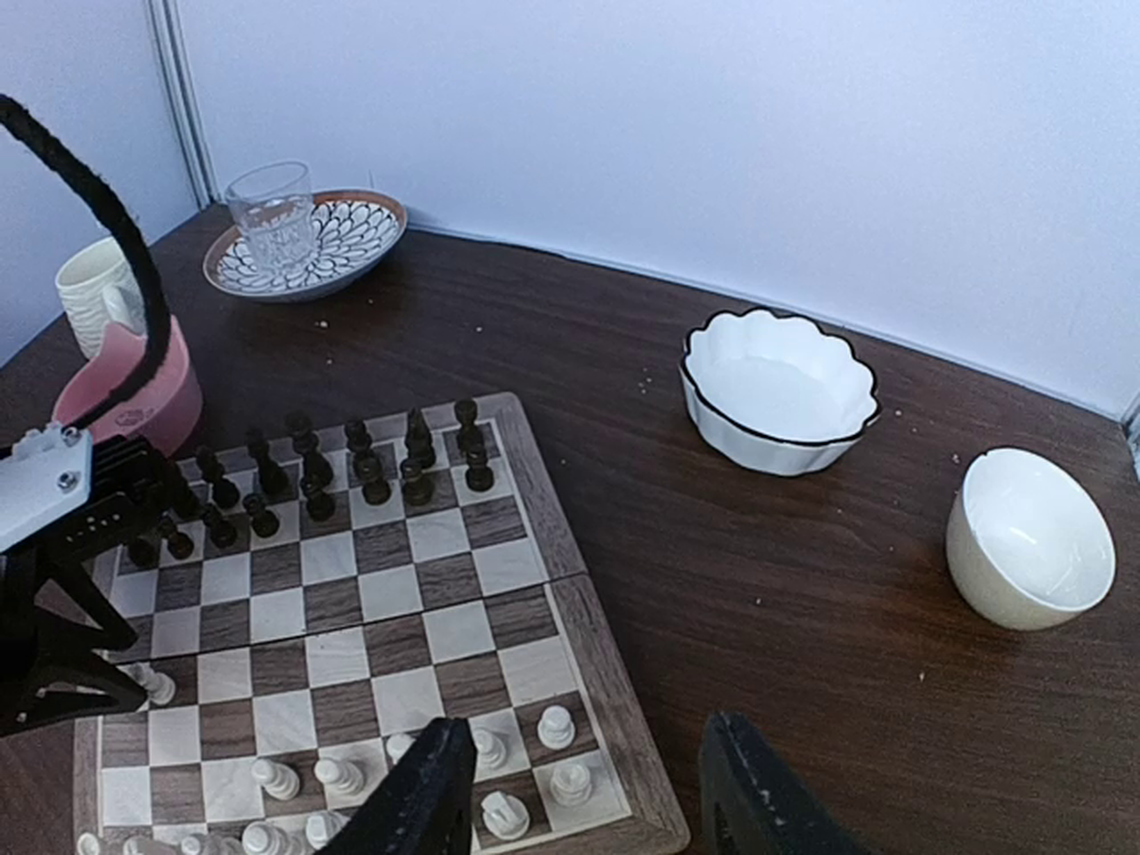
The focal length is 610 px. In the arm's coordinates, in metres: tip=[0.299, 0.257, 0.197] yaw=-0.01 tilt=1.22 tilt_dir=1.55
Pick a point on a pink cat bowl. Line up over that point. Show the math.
Pink cat bowl: at (164, 410)
Spot straight below the gripper: (583, 845)
Offset right in the picture ≈ -0.289 m
Offset up in the picture ≈ 0.235 m
Picture right, in the arm's axes = (cos(yaw), sin(yaw)) = (cos(-0.01), sin(-0.01)) = (1.000, -0.010)
Picture up, in the arm's axes = (-sin(yaw), cos(yaw)) = (0.010, 1.000)
Move = offset right × picture right + offset up × picture up = -0.289 × (1.000, -0.010) + 0.235 × (0.010, 1.000) = (-0.287, 0.238) m
New position = tip + move = (0.299, 0.257) + (-0.287, 0.238) = (0.012, 0.495) m
Length of the move = √((-0.287)² + 0.238²) = 0.373 m
Already lined up (within 0.02 m)? 0.373 ≥ 0.02, so no
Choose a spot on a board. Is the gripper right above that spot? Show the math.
Board: at (310, 642)
Spot straight below the gripper: (583, 845)
Offset right in the picture ≈ -0.132 m
Offset up in the picture ≈ 0.088 m
Picture right, in the arm's axes = (cos(yaw), sin(yaw)) = (cos(-0.01), sin(-0.01)) = (1.000, -0.010)
Picture up, in the arm's axes = (-sin(yaw), cos(yaw)) = (0.010, 1.000)
Move = offset right × picture right + offset up × picture up = -0.132 × (1.000, -0.010) + 0.088 × (0.010, 1.000) = (-0.131, 0.089) m
New position = tip + move = (0.299, 0.257) + (-0.131, 0.089) = (0.168, 0.346) m
Length of the move = √((-0.131)² + 0.089²) = 0.158 m
Lined up (within 0.02 m)? 0.158 ≥ 0.02, so no
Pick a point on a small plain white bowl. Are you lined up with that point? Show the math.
Small plain white bowl: at (1030, 556)
Spot straight below the gripper: (583, 845)
Offset right in the picture ≈ 0.293 m
Offset up in the picture ≈ 0.133 m
Picture right, in the arm's axes = (cos(yaw), sin(yaw)) = (cos(-0.01), sin(-0.01)) = (1.000, -0.010)
Picture up, in the arm's axes = (-sin(yaw), cos(yaw)) = (0.010, 1.000)
Move = offset right × picture right + offset up × picture up = 0.293 × (1.000, -0.010) + 0.133 × (0.010, 1.000) = (0.294, 0.130) m
New position = tip + move = (0.299, 0.257) + (0.294, 0.130) = (0.593, 0.387) m
Length of the move = √(0.294² + 0.130²) = 0.321 m
Lined up (within 0.02 m)? 0.321 ≥ 0.02, so no
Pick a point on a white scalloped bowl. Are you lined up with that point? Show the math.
White scalloped bowl: at (777, 390)
Spot straight below the gripper: (583, 845)
Offset right in the picture ≈ 0.146 m
Offset up in the picture ≈ 0.294 m
Picture right, in the arm's axes = (cos(yaw), sin(yaw)) = (cos(-0.01), sin(-0.01)) = (1.000, -0.010)
Picture up, in the arm's axes = (-sin(yaw), cos(yaw)) = (0.010, 1.000)
Move = offset right × picture right + offset up × picture up = 0.146 × (1.000, -0.010) + 0.294 × (0.010, 1.000) = (0.149, 0.293) m
New position = tip + move = (0.299, 0.257) + (0.149, 0.293) = (0.448, 0.550) m
Length of the move = √(0.149² + 0.293²) = 0.329 m
Lined up (within 0.02 m)? 0.329 ≥ 0.02, so no
